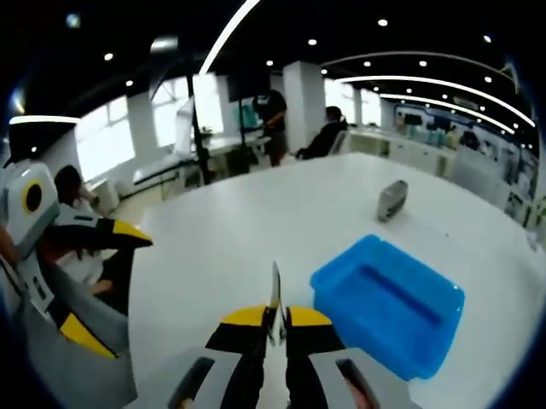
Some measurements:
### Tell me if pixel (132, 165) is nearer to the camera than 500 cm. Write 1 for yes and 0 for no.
1

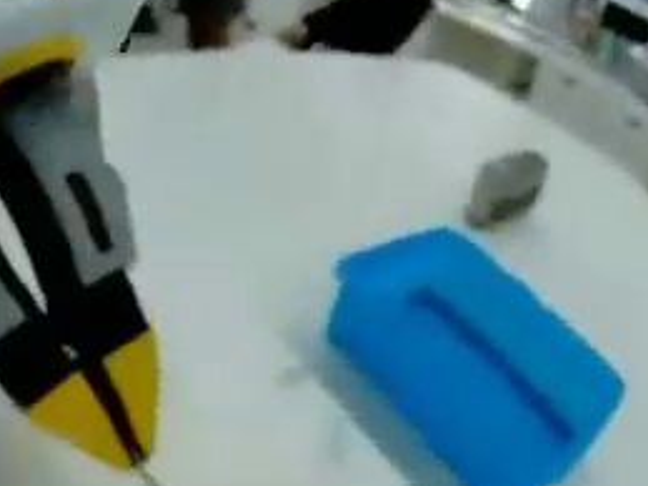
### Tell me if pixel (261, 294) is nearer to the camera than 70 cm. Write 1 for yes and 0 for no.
1

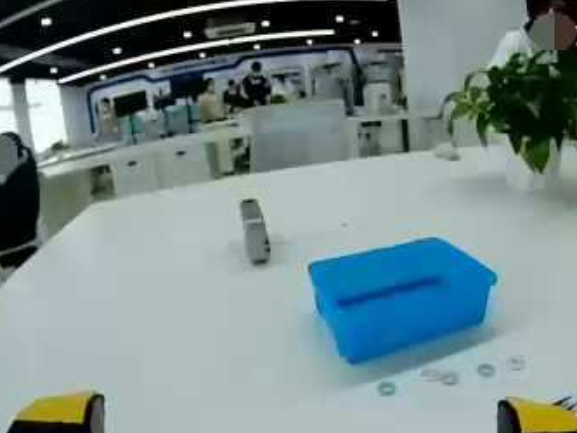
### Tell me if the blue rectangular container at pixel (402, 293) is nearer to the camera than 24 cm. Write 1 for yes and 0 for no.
0

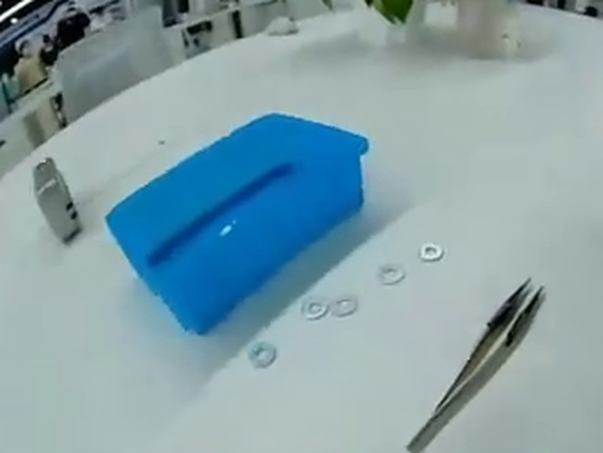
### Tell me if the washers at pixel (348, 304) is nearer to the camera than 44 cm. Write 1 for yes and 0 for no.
1

